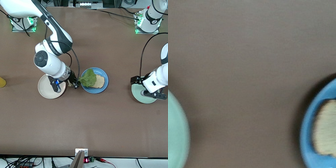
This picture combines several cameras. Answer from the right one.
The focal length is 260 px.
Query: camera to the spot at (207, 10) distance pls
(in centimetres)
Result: about 34.8cm
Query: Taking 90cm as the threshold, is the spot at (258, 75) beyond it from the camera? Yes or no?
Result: no
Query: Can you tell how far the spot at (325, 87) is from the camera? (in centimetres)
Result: about 40.7cm
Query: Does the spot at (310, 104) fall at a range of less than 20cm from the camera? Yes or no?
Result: no
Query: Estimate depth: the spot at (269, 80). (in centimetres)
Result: about 39.2cm
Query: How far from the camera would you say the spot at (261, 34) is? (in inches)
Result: about 14.8in
